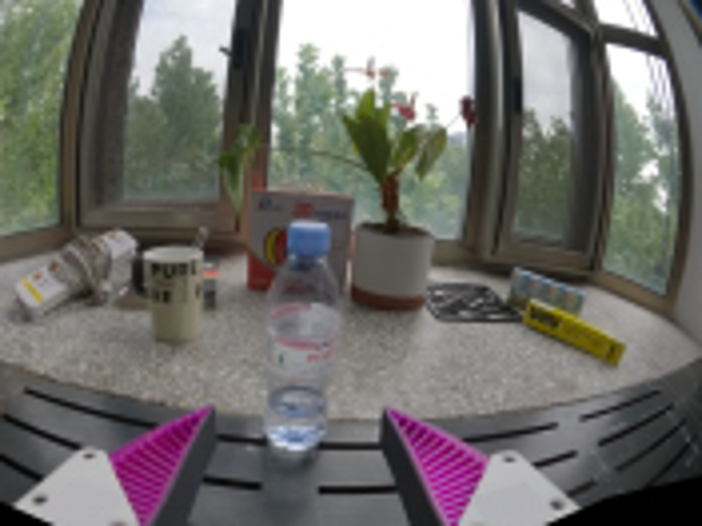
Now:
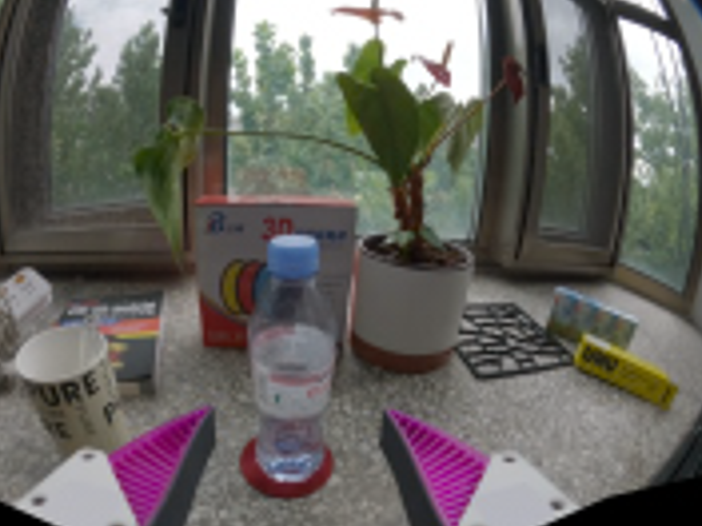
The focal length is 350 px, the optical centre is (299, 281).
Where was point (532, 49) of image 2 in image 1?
[509, 83]
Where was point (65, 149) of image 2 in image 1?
[142, 150]
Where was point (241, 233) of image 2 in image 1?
[280, 211]
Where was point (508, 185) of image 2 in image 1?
[488, 195]
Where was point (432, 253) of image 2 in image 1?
[404, 228]
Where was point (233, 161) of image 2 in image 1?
[273, 170]
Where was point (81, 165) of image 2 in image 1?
[155, 163]
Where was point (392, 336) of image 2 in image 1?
[375, 283]
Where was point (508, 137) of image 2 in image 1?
[489, 156]
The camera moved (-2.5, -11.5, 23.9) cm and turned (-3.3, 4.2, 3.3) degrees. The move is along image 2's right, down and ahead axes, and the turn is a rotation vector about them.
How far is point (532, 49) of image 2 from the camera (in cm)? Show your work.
Match in image 1: (509, 83)
Lens distortion: too large to triangulate
Estimated depth ≈ 54.4 cm
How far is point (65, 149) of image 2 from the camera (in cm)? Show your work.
Match in image 1: (142, 150)
Lens distortion: too large to triangulate
Estimated depth ≈ 63.0 cm
